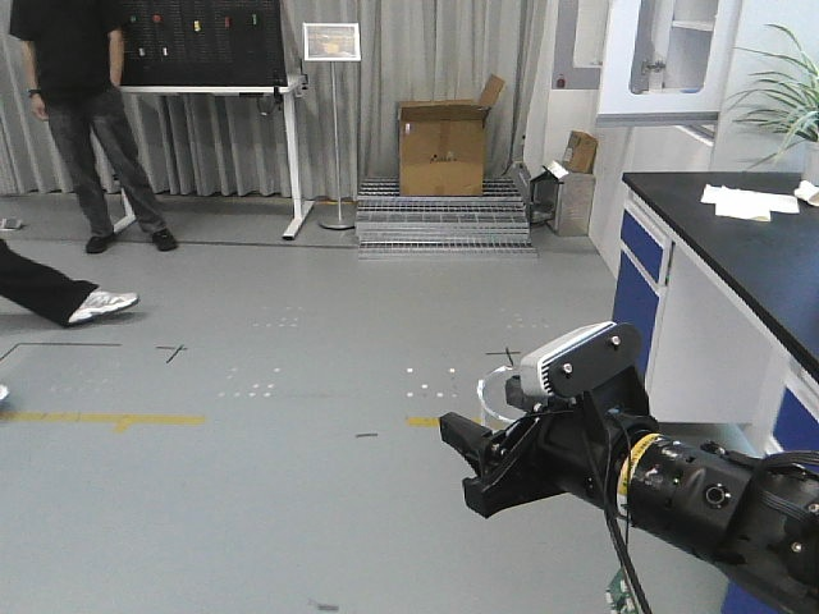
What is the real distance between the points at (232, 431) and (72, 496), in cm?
50.8
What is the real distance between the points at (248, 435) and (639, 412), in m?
1.873
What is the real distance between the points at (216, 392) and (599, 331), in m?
2.095
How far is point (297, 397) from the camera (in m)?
2.239
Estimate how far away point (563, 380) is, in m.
0.362
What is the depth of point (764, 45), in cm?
185.4
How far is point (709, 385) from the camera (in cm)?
192.2
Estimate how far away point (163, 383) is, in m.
2.345
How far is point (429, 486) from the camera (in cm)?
187.3
